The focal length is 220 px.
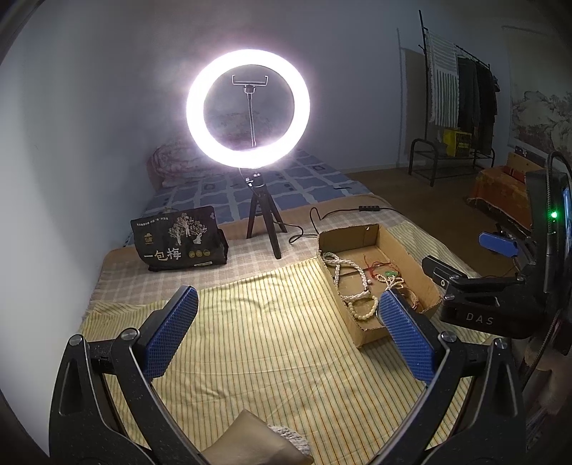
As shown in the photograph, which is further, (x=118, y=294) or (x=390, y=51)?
(x=390, y=51)

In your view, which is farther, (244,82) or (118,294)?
(118,294)

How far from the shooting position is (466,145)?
163.9 centimetres

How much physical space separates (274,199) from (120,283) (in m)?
0.625

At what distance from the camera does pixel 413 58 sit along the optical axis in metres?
1.518

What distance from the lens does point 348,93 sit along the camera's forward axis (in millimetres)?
1641

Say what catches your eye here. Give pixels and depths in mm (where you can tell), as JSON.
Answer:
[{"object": "box", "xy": [404, 250], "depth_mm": 416}, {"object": "tan cushion", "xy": [250, 444]}]

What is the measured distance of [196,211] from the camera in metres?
0.476

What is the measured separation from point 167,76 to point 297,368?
5.759 ft

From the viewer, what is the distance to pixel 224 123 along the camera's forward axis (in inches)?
42.34

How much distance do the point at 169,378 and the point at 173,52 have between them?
1786 mm

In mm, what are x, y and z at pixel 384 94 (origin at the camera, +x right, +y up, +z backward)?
(948, 1265, -1697)

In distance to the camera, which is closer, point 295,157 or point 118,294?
point 118,294

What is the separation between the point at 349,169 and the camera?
79.93 inches

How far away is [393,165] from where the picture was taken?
2124mm

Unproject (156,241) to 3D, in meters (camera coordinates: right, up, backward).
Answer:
(-0.321, -0.039, -0.479)

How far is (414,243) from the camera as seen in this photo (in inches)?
20.26

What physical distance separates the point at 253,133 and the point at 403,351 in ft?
1.483
